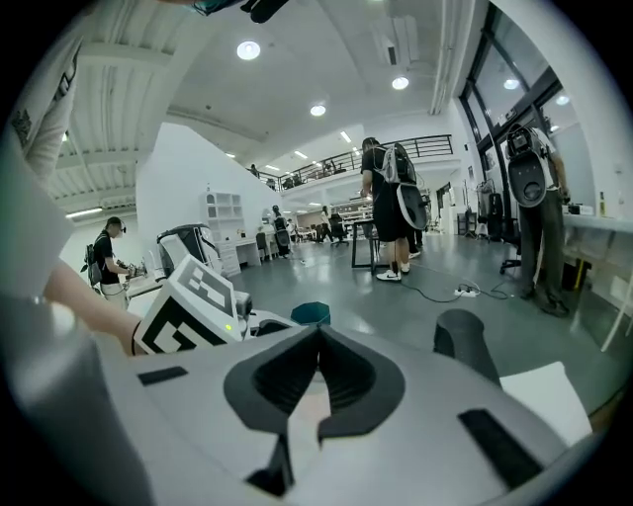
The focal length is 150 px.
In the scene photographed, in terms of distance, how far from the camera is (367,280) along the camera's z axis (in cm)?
190.2

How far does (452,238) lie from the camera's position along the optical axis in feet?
12.16

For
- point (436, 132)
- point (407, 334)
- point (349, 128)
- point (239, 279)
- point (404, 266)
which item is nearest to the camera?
point (407, 334)

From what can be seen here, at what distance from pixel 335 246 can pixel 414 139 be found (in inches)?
202.58

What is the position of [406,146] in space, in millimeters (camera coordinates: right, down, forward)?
(3340, -4048, 4554)

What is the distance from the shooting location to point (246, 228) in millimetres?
3917

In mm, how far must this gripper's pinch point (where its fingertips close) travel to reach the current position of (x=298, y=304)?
1533

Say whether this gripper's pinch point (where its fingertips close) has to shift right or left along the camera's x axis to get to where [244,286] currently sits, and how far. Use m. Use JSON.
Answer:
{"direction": "left", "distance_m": 1.221}

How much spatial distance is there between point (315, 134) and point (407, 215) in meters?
6.97

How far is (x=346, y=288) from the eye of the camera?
5.828ft

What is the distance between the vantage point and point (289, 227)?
427.2cm

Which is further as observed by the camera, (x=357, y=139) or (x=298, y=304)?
(x=357, y=139)

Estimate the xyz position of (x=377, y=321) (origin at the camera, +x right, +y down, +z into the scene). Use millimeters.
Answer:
(461, 553, 1075)

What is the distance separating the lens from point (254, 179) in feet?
14.24

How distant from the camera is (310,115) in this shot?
195.99 inches

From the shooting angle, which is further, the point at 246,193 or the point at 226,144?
the point at 226,144

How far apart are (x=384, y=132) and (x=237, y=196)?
594.9 centimetres

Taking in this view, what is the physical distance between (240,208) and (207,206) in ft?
3.12

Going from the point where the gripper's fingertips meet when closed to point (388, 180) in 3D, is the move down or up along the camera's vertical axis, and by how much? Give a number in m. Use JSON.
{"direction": "up", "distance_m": 0.735}

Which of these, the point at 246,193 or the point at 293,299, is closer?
the point at 293,299

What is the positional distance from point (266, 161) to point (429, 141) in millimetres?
7632

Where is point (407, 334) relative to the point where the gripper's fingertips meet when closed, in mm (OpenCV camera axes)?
(621, 518, 758)

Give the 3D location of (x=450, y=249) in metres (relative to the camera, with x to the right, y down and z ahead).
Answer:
(2.852, -0.051, 2.624)

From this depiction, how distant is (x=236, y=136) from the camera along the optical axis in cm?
552.0

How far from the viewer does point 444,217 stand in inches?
199.19

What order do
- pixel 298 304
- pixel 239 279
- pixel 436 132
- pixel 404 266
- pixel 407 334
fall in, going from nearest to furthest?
1. pixel 407 334
2. pixel 298 304
3. pixel 404 266
4. pixel 239 279
5. pixel 436 132

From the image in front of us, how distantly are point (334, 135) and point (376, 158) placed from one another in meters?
6.54
